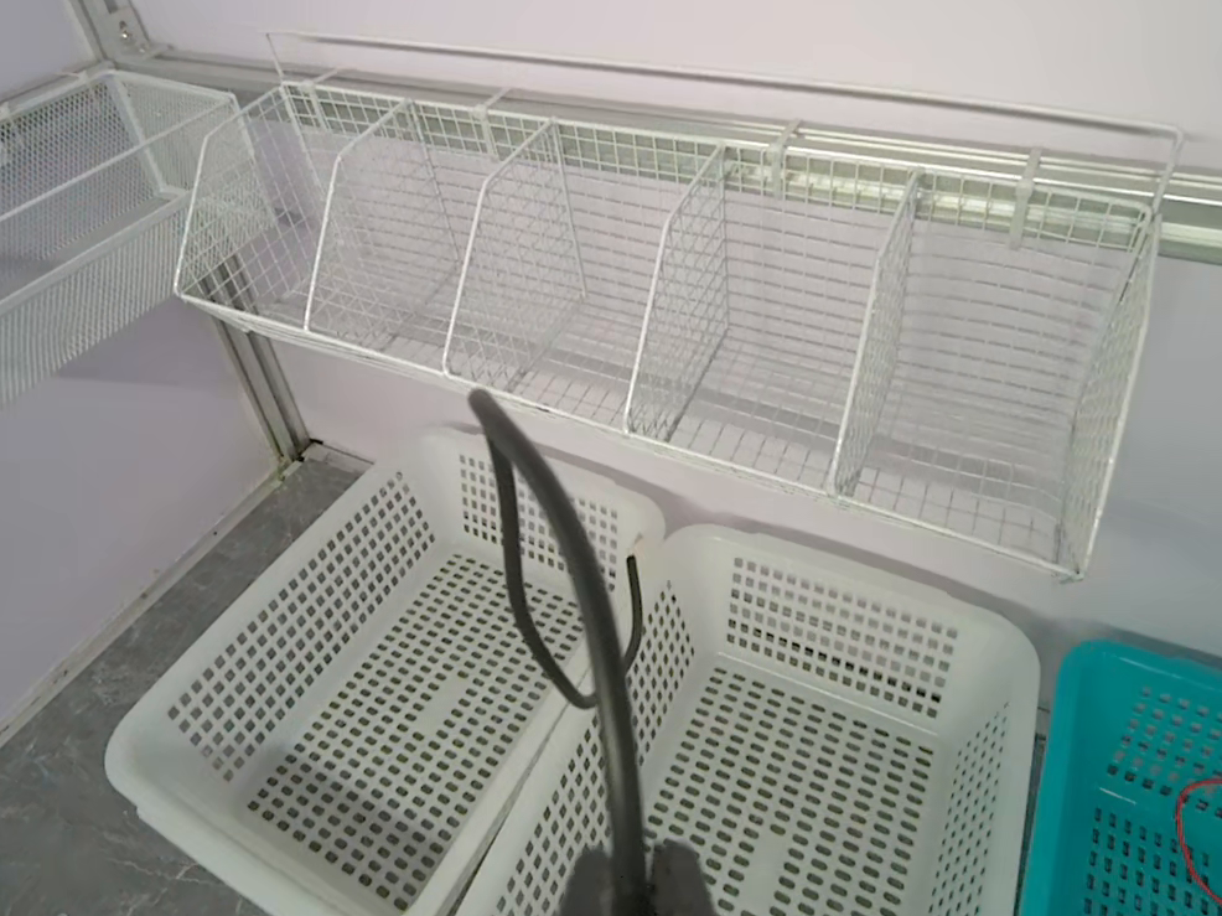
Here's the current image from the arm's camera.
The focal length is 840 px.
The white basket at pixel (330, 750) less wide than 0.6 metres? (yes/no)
yes
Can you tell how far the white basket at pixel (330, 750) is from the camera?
around 0.640 metres
